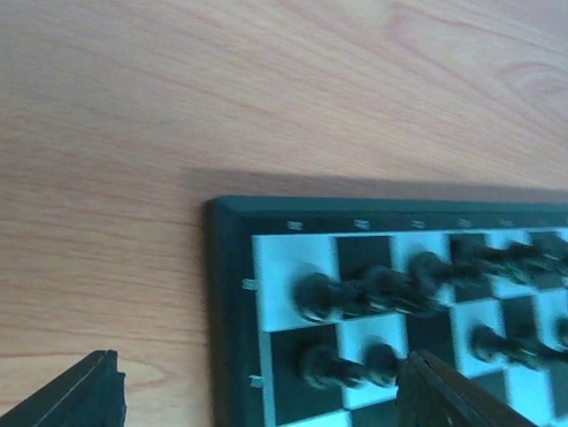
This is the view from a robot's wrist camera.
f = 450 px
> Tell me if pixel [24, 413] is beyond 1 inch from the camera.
Yep.
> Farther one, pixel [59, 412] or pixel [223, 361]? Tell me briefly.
Probably pixel [223, 361].
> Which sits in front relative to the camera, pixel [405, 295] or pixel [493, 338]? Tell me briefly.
That would be pixel [405, 295].
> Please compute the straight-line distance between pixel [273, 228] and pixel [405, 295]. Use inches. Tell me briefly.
Straight line: 2 inches.
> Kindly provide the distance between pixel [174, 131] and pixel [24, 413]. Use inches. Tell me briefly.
It comes to 5 inches.
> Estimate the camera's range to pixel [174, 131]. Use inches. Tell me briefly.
6 inches, roughly.
